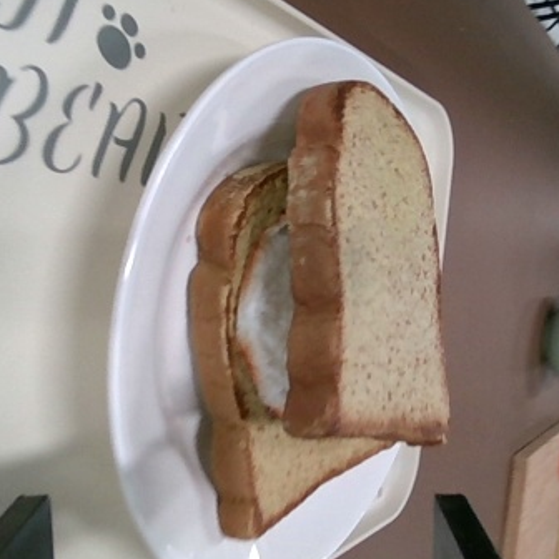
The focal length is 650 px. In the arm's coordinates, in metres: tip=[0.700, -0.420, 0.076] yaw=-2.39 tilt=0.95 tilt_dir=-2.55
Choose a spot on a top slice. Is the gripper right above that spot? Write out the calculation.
Top slice: at (380, 275)
Where the gripper would land: (125, 459)
Gap right in the image ~ 0.105 m
Gap up in the image ~ 0.038 m
Image right, in the arm's axes = (cos(yaw), sin(yaw)) = (cos(-2.39), sin(-2.39)) = (-0.731, -0.683)
Image up, in the arm's axes = (-sin(yaw), cos(yaw)) = (0.683, -0.731)
Move = gap right * image right + gap up * image up = 0.105 * (-0.731, -0.683) + 0.038 * (0.683, -0.731) = (-0.051, -0.099) m
Target = tip + move = (0.700, -0.420) + (-0.051, -0.099) = (0.649, -0.519) m
Length of the move = sqrt((-0.051)**2 + (-0.099)**2) = 0.111 m
Lined up (within 0.02 m)? 0.111 >= 0.02, so no
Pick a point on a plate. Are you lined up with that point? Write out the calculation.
Plate: at (155, 425)
Where the gripper would land: (125, 459)
Gap right in the image ~ 0.021 m
Gap up in the image ~ 0.000 m
Image right, in the arm's axes = (cos(yaw), sin(yaw)) = (cos(-2.39), sin(-2.39)) = (-0.731, -0.683)
Image up, in the arm's axes = (-sin(yaw), cos(yaw)) = (0.683, -0.731)
Move = gap right * image right + gap up * image up = 0.021 * (-0.731, -0.683) + 0.000 * (0.683, -0.731) = (-0.015, -0.014) m
Target = tip + move = (0.700, -0.420) + (-0.015, -0.014) = (0.685, -0.434) m
Length of the move = sqrt((-0.015)**2 + (-0.014)**2) = 0.021 m
Lined up (within 0.02 m)? 0.021 >= 0.02, so no
